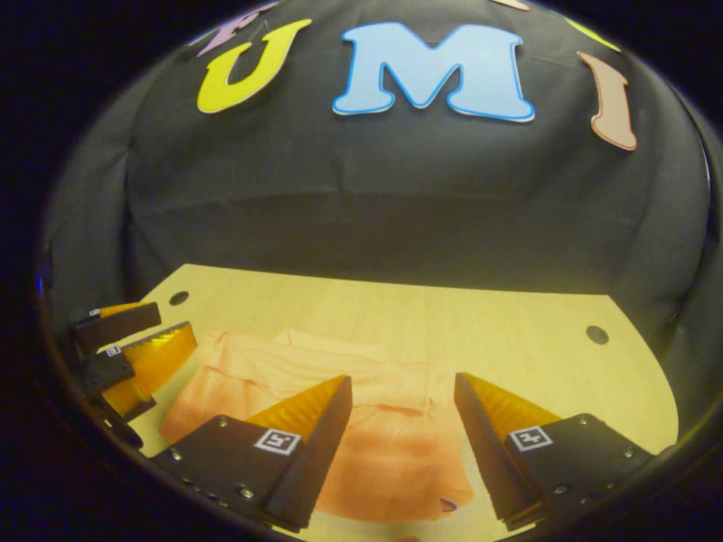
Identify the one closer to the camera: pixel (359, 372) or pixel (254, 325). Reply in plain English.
The closer one is pixel (359, 372).
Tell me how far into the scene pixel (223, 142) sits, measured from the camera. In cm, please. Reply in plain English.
38.8 centimeters from the camera.
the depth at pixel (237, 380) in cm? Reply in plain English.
I'd estimate 24.0 centimeters.
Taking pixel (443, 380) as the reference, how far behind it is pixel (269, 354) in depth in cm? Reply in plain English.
Estimated 3.7 centimeters.
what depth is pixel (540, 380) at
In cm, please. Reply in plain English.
Somewhere near 21.5 centimeters.
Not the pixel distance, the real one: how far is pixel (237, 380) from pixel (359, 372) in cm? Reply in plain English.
About 15.6 centimeters apart.
